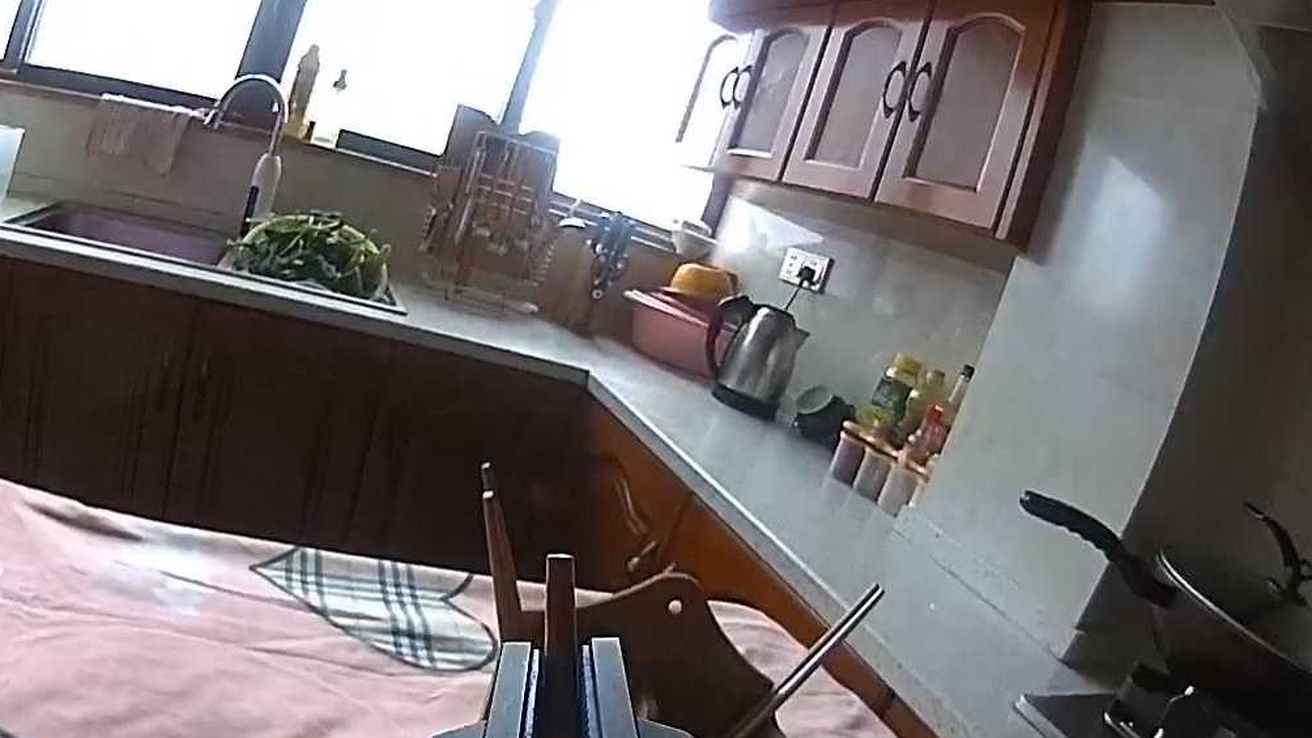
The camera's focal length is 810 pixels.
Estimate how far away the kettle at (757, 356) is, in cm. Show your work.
True size ≈ 19.4 cm
Opposite edges: (707, 336), (791, 371)
Apparent size = √((791 - 707)² + (371 - 336)²) = 91 px
Depth = focal length × true size / apparent size = 810 × 19.4 / 91 = 172.7 cm
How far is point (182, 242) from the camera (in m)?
1.498
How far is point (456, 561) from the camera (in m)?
1.559
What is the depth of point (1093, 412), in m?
0.844
